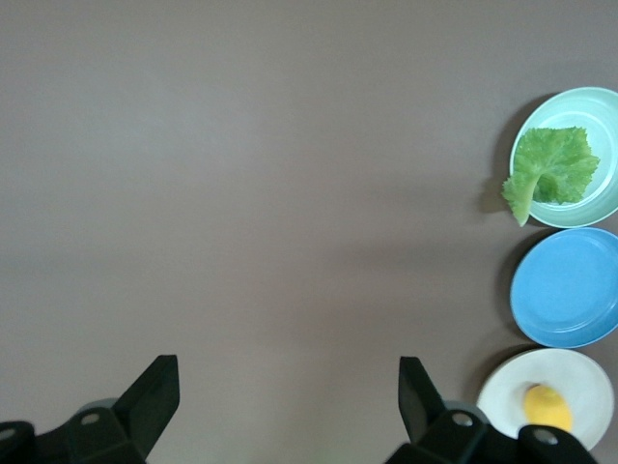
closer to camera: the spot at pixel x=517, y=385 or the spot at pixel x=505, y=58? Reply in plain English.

Of the spot at pixel x=517, y=385 and the spot at pixel x=505, y=58, the lower depth value goes to the spot at pixel x=505, y=58.

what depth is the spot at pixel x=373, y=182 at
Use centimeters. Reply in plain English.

The camera is separated from the spot at pixel x=373, y=182 by 56.0 cm.

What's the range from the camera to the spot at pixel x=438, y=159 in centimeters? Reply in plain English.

The z-distance from the camera to the spot at pixel x=438, y=159 is 55.5 cm.

